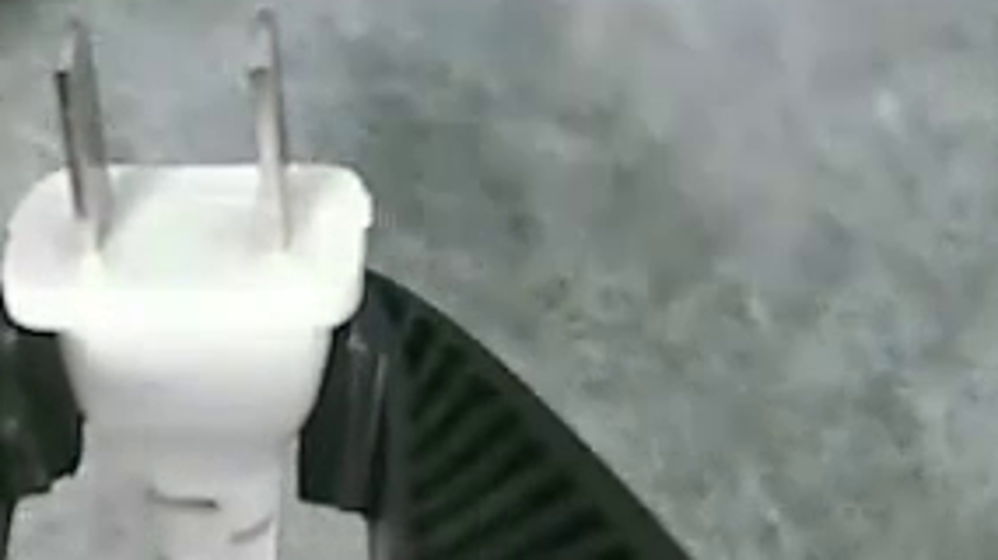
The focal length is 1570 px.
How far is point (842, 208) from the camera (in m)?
0.188
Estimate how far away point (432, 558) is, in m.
0.096
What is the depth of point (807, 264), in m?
0.189
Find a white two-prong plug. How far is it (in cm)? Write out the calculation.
Position in the image: (197, 288)
Edge pixels: (5, 258), (328, 350)
Span in pixels = √((328 - 5)² + (350 - 258)²) = 336 px
True span ≈ 2.5 cm
Distance = focal length × true span / span in pixels = 1570 × 2.5 / 336 = 11.7 cm
